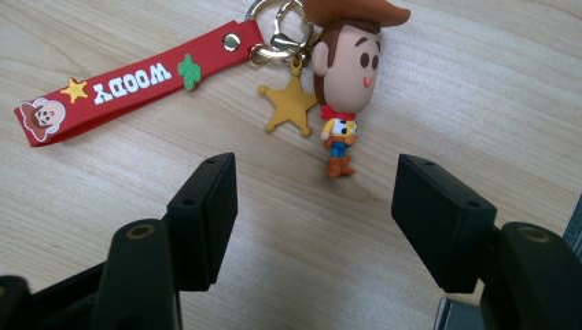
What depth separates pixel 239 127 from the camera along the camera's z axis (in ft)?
0.44

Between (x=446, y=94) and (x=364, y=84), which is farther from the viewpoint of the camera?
(x=446, y=94)

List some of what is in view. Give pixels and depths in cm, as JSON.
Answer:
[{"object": "cowboy figure keychain", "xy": [343, 83], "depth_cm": 11.0}, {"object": "gold star charm", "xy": [293, 105], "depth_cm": 13.0}, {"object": "red strap", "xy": [132, 83], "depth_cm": 12.6}]

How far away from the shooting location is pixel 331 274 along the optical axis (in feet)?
0.44

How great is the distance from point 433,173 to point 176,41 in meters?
0.12

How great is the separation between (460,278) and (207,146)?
0.11 metres

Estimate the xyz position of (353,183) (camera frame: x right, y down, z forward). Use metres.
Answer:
(0.028, 0.008, 0.133)

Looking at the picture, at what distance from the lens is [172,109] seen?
0.442 ft

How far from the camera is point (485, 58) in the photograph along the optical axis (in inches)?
5.14

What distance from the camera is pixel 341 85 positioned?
0.11 metres

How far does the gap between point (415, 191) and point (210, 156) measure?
0.09m

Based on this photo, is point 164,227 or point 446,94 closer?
point 164,227

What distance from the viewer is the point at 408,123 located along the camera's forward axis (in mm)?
132

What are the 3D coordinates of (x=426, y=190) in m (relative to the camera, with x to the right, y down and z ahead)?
(0.037, 0.007, 0.082)

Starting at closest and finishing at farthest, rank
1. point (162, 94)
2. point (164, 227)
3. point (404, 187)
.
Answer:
point (164, 227)
point (404, 187)
point (162, 94)

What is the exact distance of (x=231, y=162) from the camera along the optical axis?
0.313ft

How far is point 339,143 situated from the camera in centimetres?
12.0

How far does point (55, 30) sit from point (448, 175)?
0.569 ft
